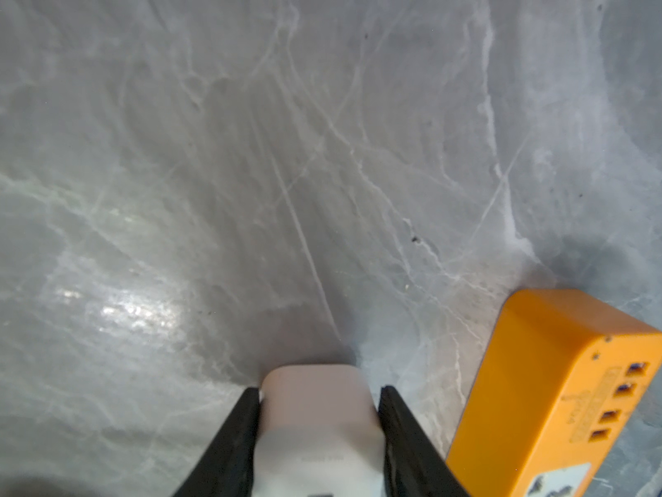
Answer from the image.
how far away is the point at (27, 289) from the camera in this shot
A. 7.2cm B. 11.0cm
A. 7.2cm

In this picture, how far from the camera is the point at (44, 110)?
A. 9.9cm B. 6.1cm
B. 6.1cm

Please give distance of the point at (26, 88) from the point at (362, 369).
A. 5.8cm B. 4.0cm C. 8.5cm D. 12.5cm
D. 12.5cm

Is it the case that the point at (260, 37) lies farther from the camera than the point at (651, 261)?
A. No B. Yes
A. No

